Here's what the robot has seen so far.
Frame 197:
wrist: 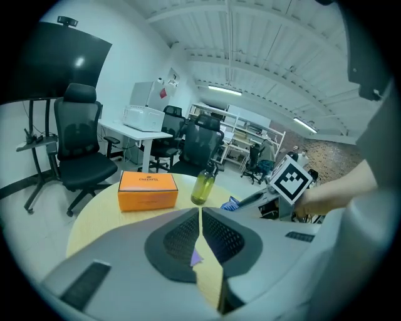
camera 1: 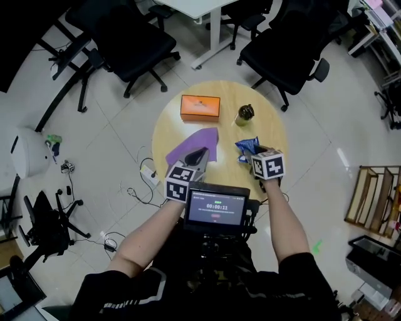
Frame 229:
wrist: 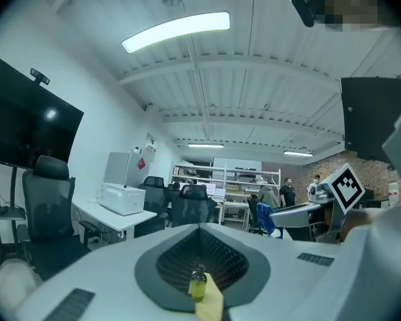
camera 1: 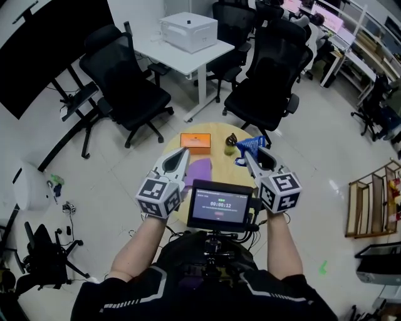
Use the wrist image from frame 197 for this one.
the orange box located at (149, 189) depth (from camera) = 0.24 m
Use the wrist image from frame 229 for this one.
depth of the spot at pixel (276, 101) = 2.59 m
